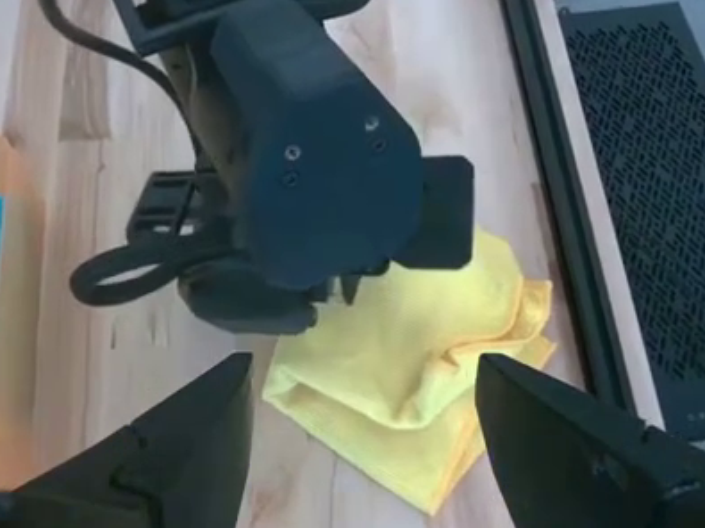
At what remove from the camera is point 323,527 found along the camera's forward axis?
1.134 feet

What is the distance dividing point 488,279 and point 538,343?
2.09 inches

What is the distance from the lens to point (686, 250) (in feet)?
2.40

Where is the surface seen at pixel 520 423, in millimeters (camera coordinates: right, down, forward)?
(25, 24, 90)

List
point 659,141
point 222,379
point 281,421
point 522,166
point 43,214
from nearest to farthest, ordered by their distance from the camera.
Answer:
point 222,379 < point 281,421 < point 43,214 < point 522,166 < point 659,141

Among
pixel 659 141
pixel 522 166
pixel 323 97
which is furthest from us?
pixel 659 141

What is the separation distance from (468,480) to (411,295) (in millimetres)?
121

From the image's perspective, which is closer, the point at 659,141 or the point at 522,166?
the point at 522,166

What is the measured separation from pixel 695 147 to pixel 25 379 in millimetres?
817

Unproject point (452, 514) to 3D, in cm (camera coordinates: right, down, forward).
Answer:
(6.0, 15.3, 35.4)

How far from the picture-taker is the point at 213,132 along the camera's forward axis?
178mm

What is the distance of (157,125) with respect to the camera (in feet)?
1.42

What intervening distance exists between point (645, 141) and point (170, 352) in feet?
2.25

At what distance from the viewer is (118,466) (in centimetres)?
6.1

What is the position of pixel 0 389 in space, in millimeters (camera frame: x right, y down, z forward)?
(-199, 71, 312)

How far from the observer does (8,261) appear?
13.25 inches

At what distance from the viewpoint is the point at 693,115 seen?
2.641ft

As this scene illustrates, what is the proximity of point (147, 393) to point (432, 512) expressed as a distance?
0.19 meters

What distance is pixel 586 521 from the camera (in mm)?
74

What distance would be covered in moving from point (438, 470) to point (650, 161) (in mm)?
592

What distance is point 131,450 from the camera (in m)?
0.07

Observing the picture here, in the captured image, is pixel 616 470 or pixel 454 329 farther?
pixel 454 329

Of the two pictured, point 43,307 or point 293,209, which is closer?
point 293,209
